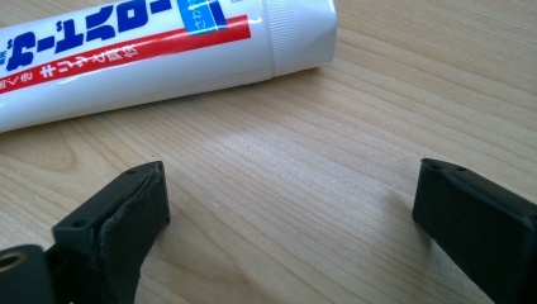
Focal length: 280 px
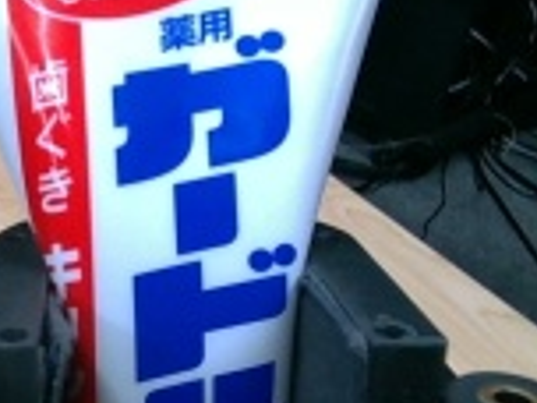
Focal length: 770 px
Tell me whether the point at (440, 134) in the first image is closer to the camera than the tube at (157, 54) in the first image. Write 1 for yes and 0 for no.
0

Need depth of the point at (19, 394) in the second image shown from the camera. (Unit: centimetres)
6.9

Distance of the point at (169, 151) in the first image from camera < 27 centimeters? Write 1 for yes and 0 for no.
1

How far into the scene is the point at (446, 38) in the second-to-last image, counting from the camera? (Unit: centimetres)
14.4

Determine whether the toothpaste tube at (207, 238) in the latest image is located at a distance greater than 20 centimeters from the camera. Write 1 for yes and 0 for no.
0

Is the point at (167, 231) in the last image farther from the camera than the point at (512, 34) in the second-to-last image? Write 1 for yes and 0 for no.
0

